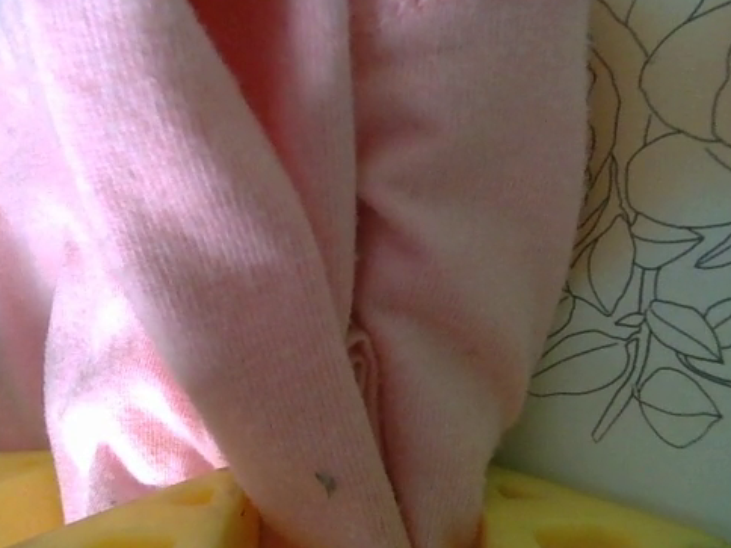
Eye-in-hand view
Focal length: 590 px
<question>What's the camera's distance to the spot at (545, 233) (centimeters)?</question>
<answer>7.5</answer>
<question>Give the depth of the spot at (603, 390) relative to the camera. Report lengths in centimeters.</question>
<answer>7.9</answer>
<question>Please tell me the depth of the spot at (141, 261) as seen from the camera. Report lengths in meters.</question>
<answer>0.070</answer>
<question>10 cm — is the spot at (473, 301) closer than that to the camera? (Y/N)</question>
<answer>Y</answer>
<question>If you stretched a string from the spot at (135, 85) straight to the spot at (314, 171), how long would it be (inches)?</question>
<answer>0.9</answer>
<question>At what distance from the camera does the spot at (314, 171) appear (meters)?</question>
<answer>0.073</answer>
